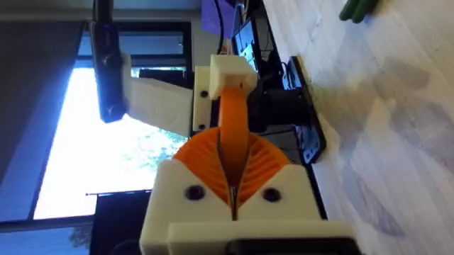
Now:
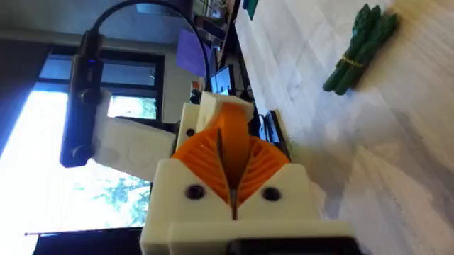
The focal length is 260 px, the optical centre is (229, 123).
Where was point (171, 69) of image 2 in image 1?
[198, 35]
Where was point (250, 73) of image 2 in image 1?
[272, 23]
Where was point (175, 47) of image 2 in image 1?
[199, 12]
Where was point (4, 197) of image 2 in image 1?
[64, 164]
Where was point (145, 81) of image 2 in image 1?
[174, 51]
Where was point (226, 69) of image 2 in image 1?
[249, 22]
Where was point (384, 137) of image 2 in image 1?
[402, 59]
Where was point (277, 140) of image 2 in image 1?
[299, 85]
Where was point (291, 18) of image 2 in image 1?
out of view
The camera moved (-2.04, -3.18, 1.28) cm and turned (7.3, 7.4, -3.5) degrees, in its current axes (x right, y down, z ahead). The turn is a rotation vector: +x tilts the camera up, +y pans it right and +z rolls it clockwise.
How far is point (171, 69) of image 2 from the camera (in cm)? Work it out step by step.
Same point in image 1: (198, 35)
Lens distortion: small
Corrected for the turn = (198, 35) rotated by (-7.3, -7.4, 3.5) degrees = (169, 66)
Shift in y = 66 - 69 = -3 px, too small to triangulate
Depth ≈ 326.4 cm
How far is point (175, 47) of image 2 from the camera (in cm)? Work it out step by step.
Same point in image 1: (199, 12)
Lens distortion: small
Corrected for the turn = (199, 12) rotated by (-7.3, -7.4, 3.5) degrees = (172, 45)
Shift in x = 172 - 175 = -3 px, too small to triangulate
Depth ≈ 339.6 cm
